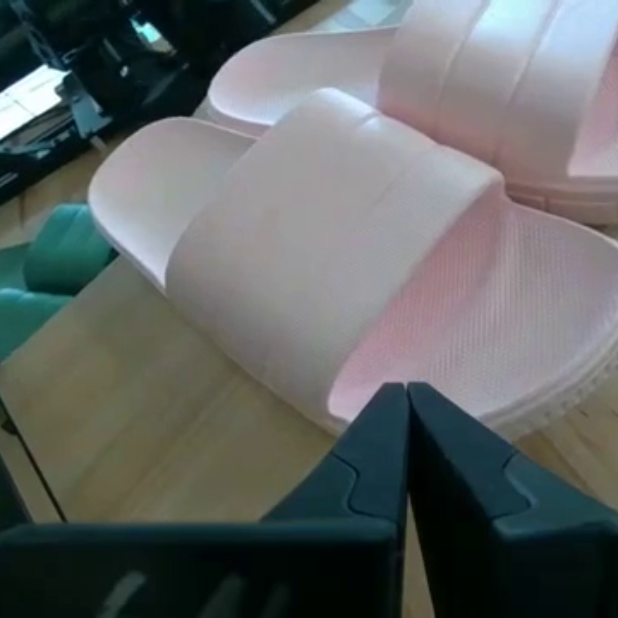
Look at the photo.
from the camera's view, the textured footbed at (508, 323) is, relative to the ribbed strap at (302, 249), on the right.
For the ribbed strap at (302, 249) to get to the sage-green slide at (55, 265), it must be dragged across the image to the left.
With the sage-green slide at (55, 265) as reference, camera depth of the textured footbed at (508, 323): closer.
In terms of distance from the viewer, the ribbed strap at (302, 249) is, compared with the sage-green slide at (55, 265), closer.
